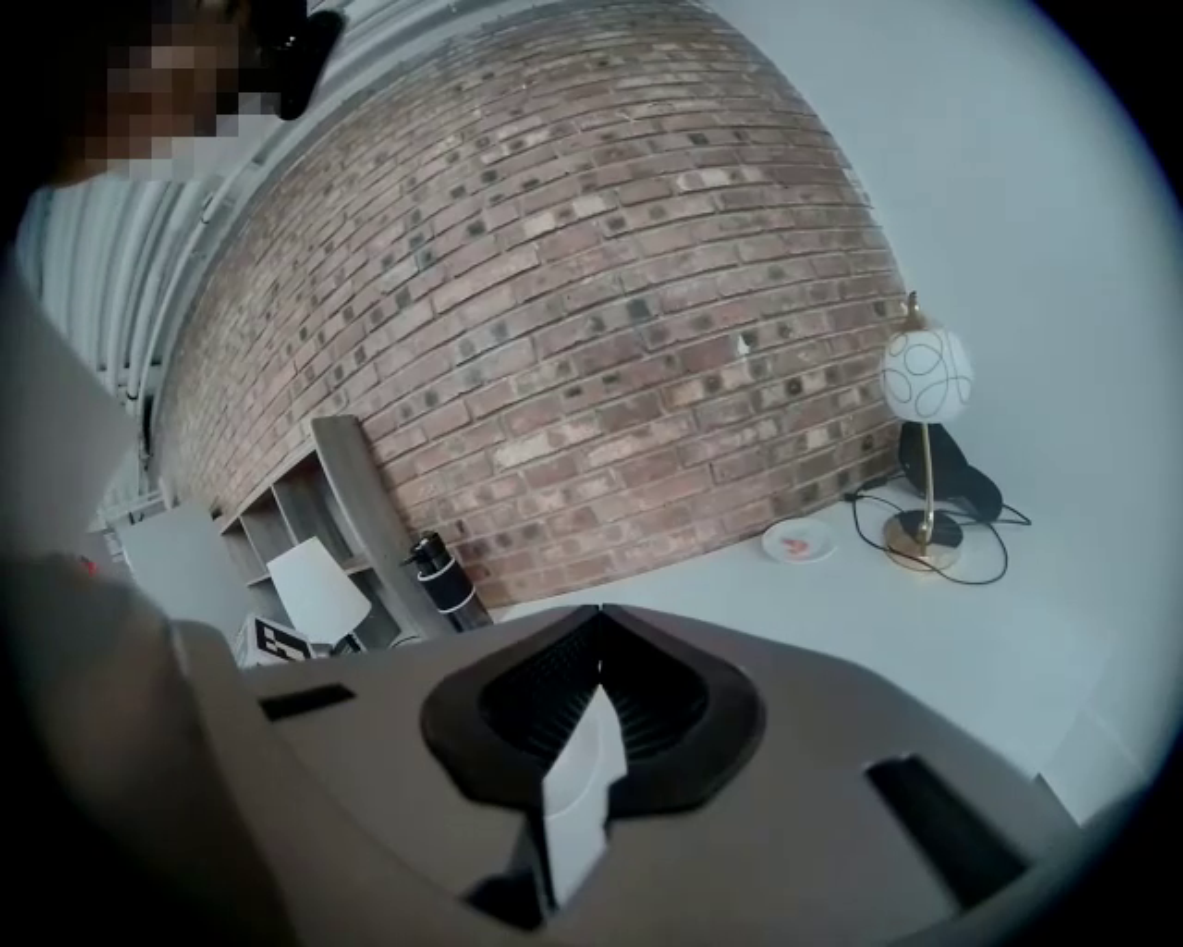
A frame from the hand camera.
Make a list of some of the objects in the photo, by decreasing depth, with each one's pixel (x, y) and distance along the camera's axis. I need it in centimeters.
black cylindrical bottle: [446, 583], 51.1 cm
black cap: [429, 552], 51.0 cm
white plate: [801, 541], 48.7 cm

